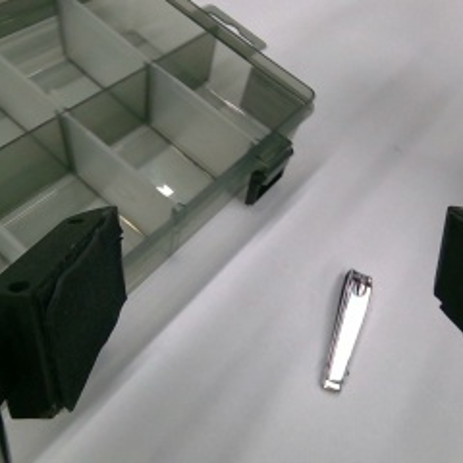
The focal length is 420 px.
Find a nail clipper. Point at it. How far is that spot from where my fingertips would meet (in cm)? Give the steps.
Where the fingertips would meet: pixel (290, 259), depth: about 11.4 cm
Nail clipper: pixel (346, 328), depth: about 18.6 cm
Ahead = object depth - fingertip depth = 18.6 - 11.4 = 7.2 cm
Right of the fingertips: about 3.1 cm
Down from the fingertips: about 3.6 cm
Distance = sqrt(ahead^2 + right^2 + down^2) = sqrt(7.2^2 + 3.1^2 + 3.6^2) = 8.6 cm
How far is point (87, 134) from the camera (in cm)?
16.2
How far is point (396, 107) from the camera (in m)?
0.29
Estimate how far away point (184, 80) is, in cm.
22.3
